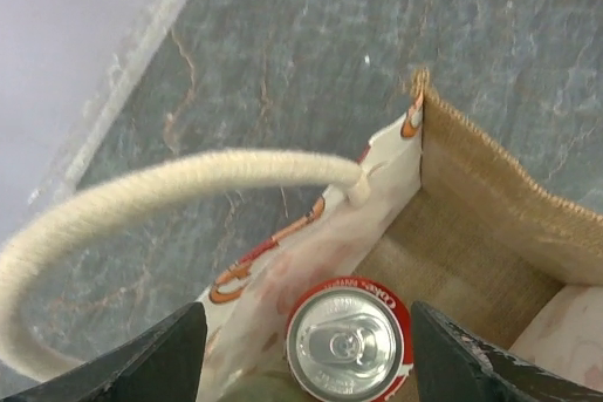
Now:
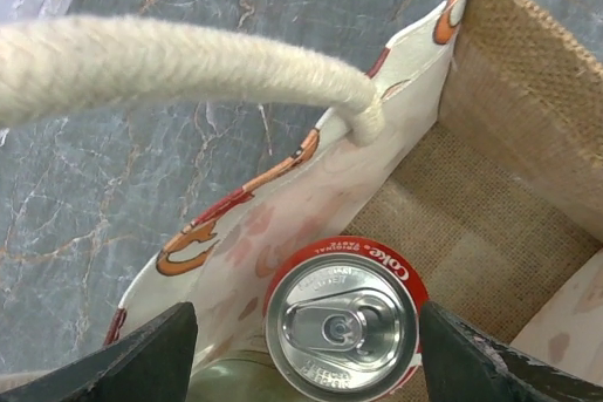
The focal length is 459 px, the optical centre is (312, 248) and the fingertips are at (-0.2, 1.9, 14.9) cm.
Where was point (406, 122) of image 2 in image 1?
[391, 190]
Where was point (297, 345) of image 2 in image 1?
[311, 359]
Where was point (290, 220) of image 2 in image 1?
[305, 266]
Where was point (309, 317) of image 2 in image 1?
[320, 336]
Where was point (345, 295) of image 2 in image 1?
[347, 320]
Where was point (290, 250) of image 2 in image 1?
[305, 291]
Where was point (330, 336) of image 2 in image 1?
[336, 351]
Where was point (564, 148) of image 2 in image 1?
[502, 207]
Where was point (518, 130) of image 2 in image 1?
[473, 195]
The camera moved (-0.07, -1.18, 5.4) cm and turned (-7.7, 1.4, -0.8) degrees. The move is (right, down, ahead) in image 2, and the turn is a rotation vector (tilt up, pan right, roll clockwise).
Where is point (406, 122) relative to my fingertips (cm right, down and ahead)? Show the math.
Same point in image 1: (391, 190)
Lens distortion: small
Corrected for the turn = (391, 190) rotated by (7.7, -1.4, 0.8) degrees = (383, 127)
Parallax in x = 383 − 406 = -23 px
Pixels from centre = 383 − 312 = 71 px
Depth = (focal length × move right − pixels from centre × move ahead) ÷ parallax = (459 × (-0.07) − 71 × 5.4) ÷ (-23) = (-32.13 − 383.4) ÷ (-23) = -415.53 ÷ (-23) = 18.1 cm
Right of the camera = (x − centre x) × depth ÷ focal length = (406 − 312) × 18.1 ÷ 459 = 3.7 cm
Down from the camera = (y − centre y) × depth ÷ focal length = (122 − 248) × 18.1 ÷ 459 = -5.0 cm
From the fingertips = (right, down, depth) − fingertips = (3.7, -5.0, 18.1) − (-0.2, 1.9, 14.9) = (3.9, -6.9, 3.2) cm
Would closing now pinch that exact spot? no
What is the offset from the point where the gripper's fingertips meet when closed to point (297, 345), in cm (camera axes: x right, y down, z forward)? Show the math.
Same point in image 1: (311, 359)
Lens distortion: small
Corrected for the turn = (311, 359) rotated by (7.7, -1.4, 0.8) degrees = (299, 295)
Parallax in y = 295 − 345 = -50 px
Pixels from centre = 295 − 248 = 47 px
Depth = (focal length × move down − pixels from centre × move ahead) ÷ parallax = (459 × (-1.18) − 47 × 5.4) ÷ (-50) = (-541.62 − 253.8) ÷ (-50) = -795.42 ÷ (-50) = 15.9 cm
Right of the camera = (x − centre x) × depth ÷ focal length = (297 − 312) × 15.9 ÷ 459 = -0.5 cm
Down from the camera = (y − centre y) × depth ÷ focal length = (345 − 248) × 15.9 ÷ 459 = 3.4 cm
From the fingertips = (right, down, depth) − fingertips = (-0.5, 3.4, 15.9) − (-0.2, 1.9, 14.9) = (-0.3, 1.5, 1.0) cm
Would closing now pinch that exact spot? maybe
